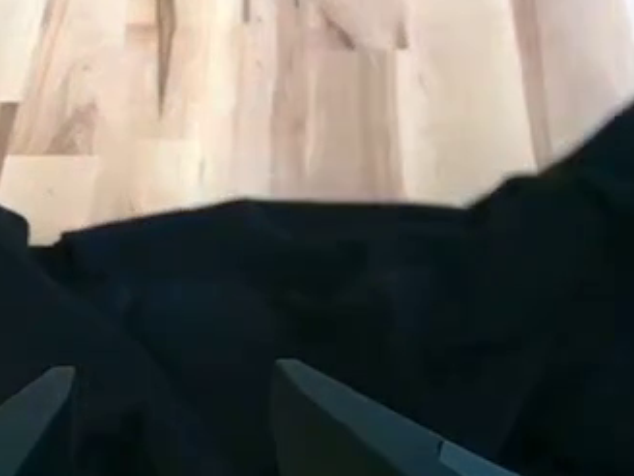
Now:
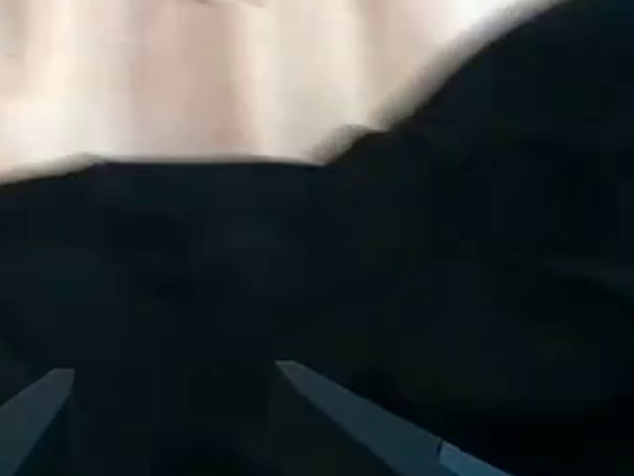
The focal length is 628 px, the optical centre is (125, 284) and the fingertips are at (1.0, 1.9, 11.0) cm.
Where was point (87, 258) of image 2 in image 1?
[234, 295]
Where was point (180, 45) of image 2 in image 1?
[328, 89]
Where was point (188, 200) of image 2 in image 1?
[335, 242]
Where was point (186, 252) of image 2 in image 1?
[333, 293]
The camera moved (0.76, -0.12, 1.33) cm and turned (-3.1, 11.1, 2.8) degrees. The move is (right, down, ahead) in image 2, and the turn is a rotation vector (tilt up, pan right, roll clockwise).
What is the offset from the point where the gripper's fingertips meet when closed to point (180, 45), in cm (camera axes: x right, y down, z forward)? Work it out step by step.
In image 1: (328, 89)
Lens distortion: small, but the shift is too small to rely on once the turn is undone
Depth: about 28.1 cm
Right of the camera = (x - centre x) * depth / focal length = (180 - 125) * 28.1 / 628 = 2.5 cm
Down from the camera = (y - centre y) * depth / focal length = (45 - 284) * 28.1 / 628 = -10.7 cm
Offset = (right, down, depth) - fingertips = (2.5, -10.7, 28.1) - (1.0, 1.9, 11.0) = (1.5, -12.6, 17.1) cm
Between the fingers? no
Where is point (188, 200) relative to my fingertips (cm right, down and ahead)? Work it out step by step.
In image 1: (335, 242)
Lens distortion: small, but the shift is too small to rely on once the turn is undone
Depth: about 23.5 cm
Right of the camera = (x - centre x) * depth / focal length = (188 - 125) * 23.5 / 628 = 2.4 cm
Down from the camera = (y - centre y) * depth / focal length = (200 - 284) * 23.5 / 628 = -3.1 cm
Offset = (right, down, depth) - fingertips = (2.4, -3.1, 23.5) - (1.0, 1.9, 11.0) = (1.4, -5.0, 12.5) cm
Between the fingers? no
